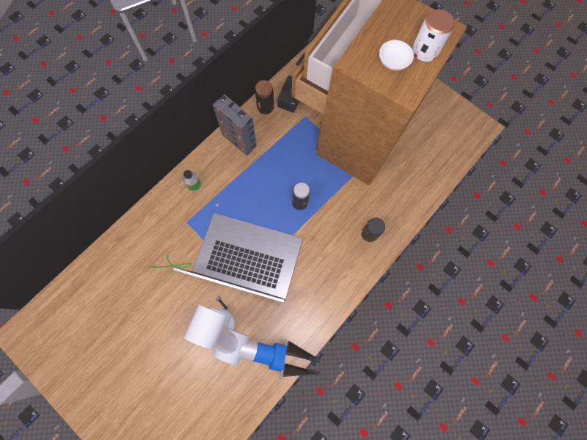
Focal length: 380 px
the bowl @ column 396, row 55 z distance from camera	3.4 ft
the jar @ column 373, row 229 depth from viewpoint	4.4 ft
the jar @ column 373, row 229 / the laptop @ column 247, row 257 distance	1.5 ft
the bowl @ column 396, row 55 to the box @ column 235, row 125 straight line	1.9 ft
the laptop @ column 247, row 257 depth from viewpoint	4.6 ft
